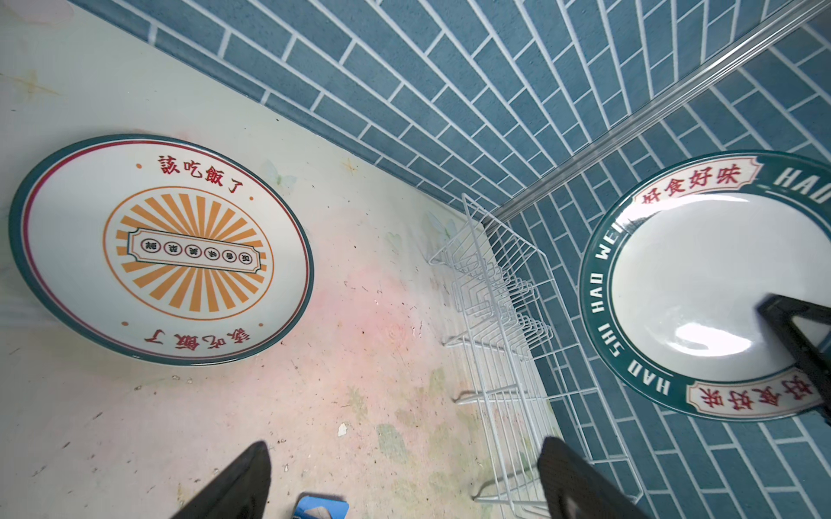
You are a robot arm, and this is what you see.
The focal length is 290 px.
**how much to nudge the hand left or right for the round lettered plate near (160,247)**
Lining my fingers up with the round lettered plate near (160,247) takes a sideways move of 20.2 centimeters to the left.

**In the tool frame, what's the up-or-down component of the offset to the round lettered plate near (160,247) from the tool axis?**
The up/down move of the end effector in its own frame that lines it up with the round lettered plate near (160,247) is 0.4 centimeters up.

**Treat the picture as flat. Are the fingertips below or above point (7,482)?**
In the picture, the fingertips are above point (7,482).

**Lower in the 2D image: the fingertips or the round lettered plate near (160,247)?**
The fingertips are lower in the 2D image.

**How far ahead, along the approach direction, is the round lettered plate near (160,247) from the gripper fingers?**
The approach depth from the fingertips to the round lettered plate near (160,247) is about 17.3 centimeters.

